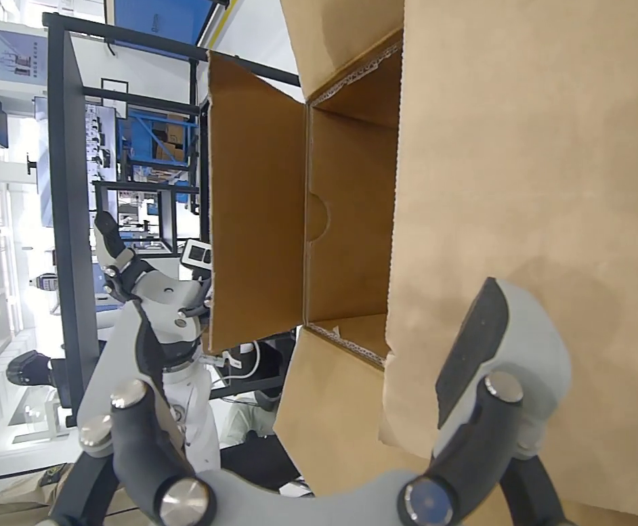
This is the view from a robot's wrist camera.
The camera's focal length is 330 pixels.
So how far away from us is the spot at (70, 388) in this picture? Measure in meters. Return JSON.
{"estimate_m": 0.643}

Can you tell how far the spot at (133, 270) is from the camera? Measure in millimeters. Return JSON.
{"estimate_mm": 301}

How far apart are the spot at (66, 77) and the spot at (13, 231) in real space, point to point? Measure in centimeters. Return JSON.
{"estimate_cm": 519.9}

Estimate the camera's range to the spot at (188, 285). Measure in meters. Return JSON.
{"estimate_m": 0.317}

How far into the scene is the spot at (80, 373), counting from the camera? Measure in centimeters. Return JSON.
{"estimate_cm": 64.4}

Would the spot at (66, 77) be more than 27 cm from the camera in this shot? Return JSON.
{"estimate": true}

